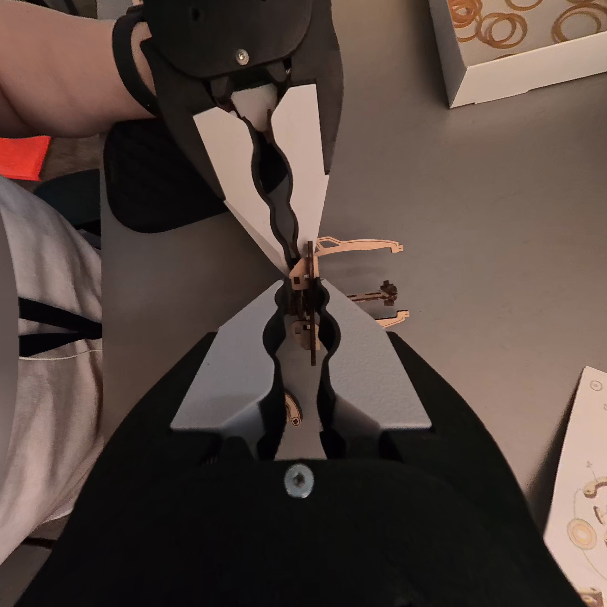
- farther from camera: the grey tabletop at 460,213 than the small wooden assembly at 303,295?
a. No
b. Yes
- b.
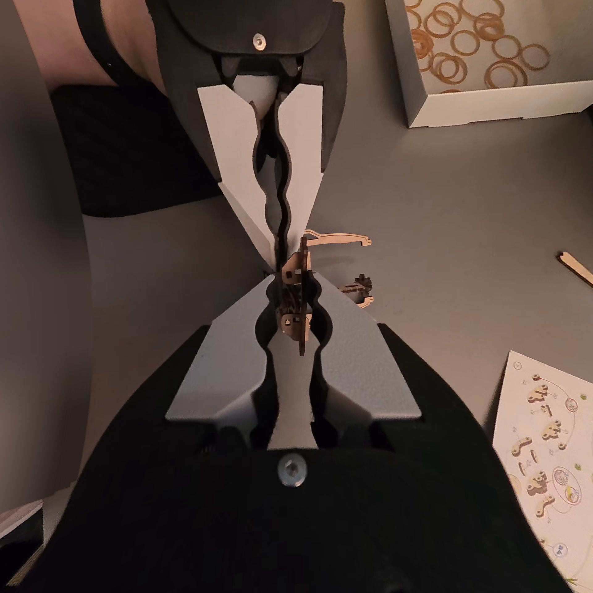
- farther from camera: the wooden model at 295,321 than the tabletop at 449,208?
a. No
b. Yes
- a.
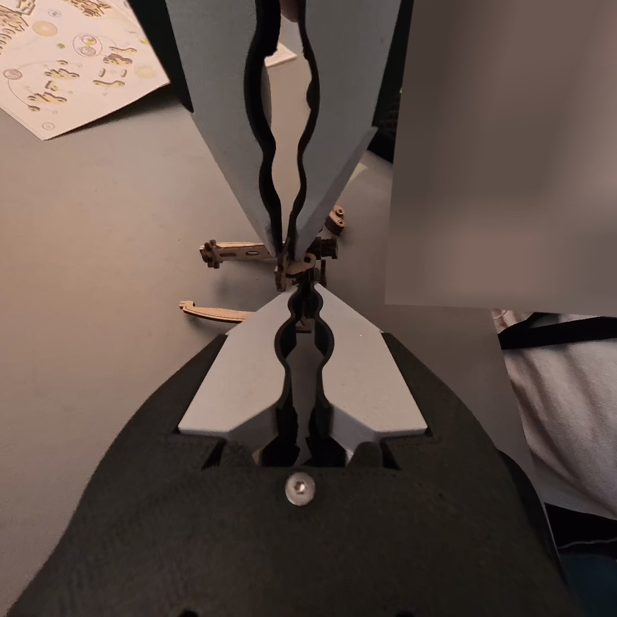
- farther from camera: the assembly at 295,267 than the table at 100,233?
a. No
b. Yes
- a.
